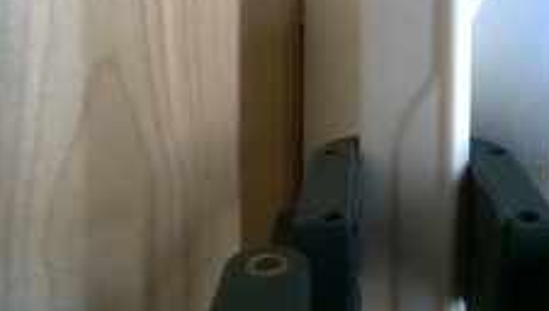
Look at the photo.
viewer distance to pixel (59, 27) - 8.8 cm.
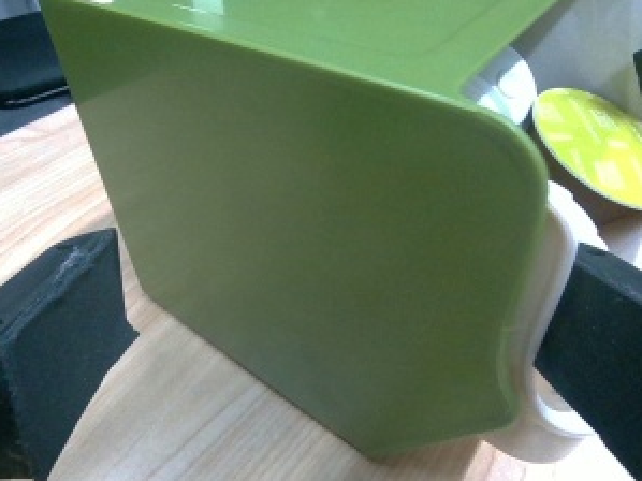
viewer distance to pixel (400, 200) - 8.5 cm.
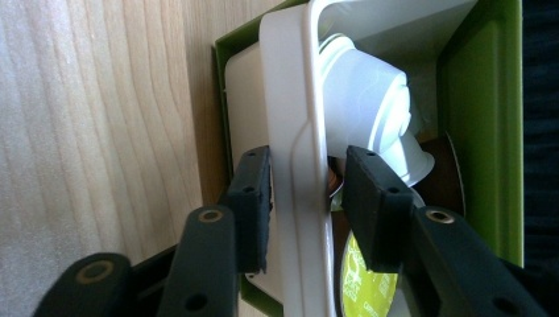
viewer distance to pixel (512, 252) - 11.2 cm.
